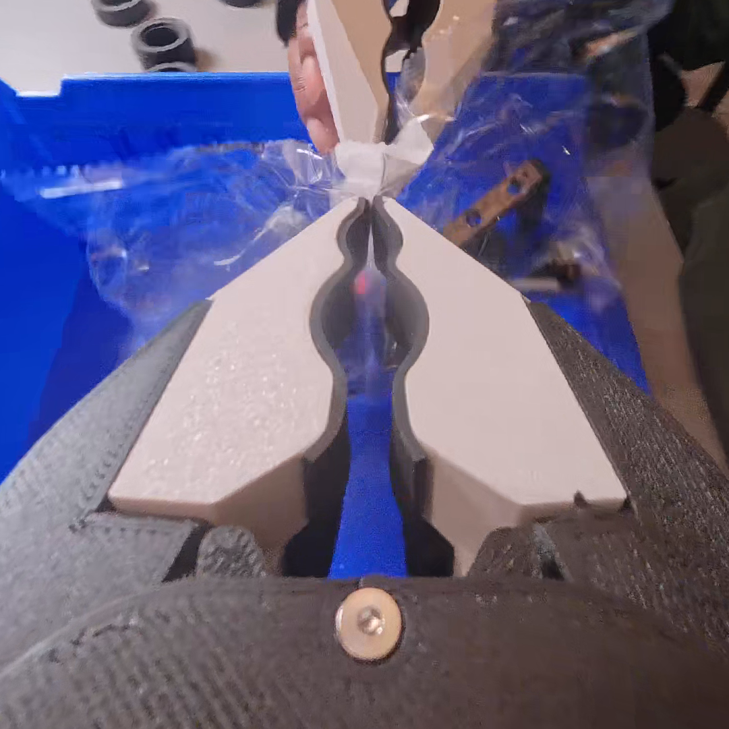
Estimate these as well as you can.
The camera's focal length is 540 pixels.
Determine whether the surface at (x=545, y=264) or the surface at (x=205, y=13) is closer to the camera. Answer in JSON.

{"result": "surface at (x=545, y=264)"}

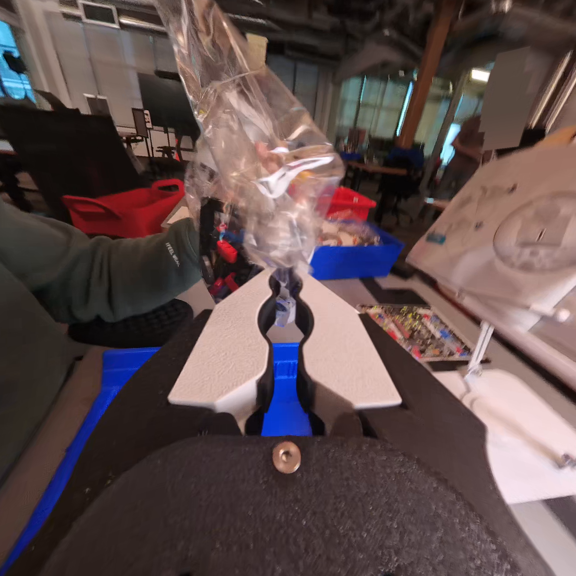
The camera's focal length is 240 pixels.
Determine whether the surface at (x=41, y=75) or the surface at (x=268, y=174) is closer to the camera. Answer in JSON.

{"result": "surface at (x=268, y=174)"}

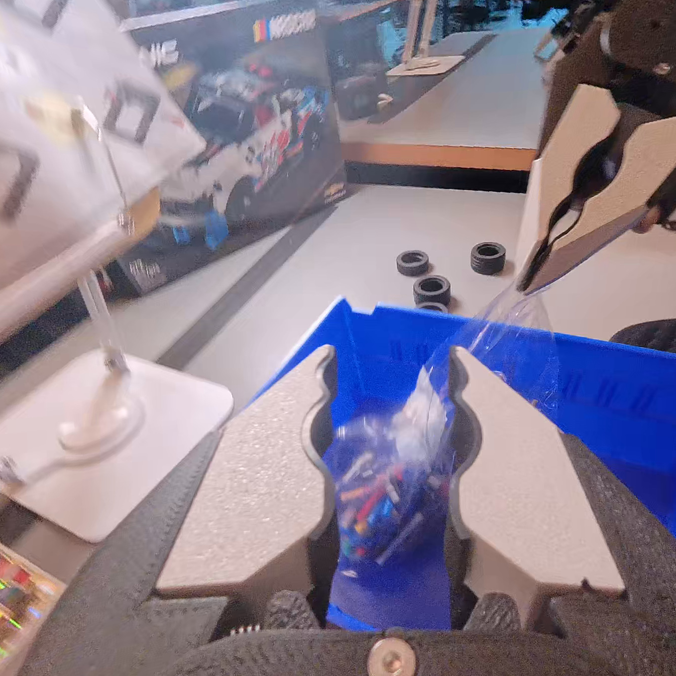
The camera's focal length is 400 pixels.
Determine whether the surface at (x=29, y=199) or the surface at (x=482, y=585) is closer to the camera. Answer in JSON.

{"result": "surface at (x=482, y=585)"}

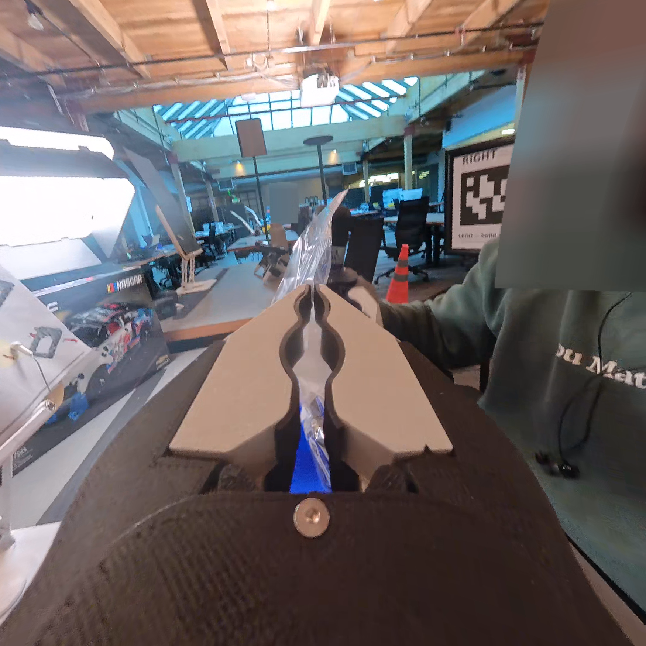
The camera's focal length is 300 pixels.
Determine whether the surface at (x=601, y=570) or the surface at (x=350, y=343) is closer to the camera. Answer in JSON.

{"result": "surface at (x=350, y=343)"}

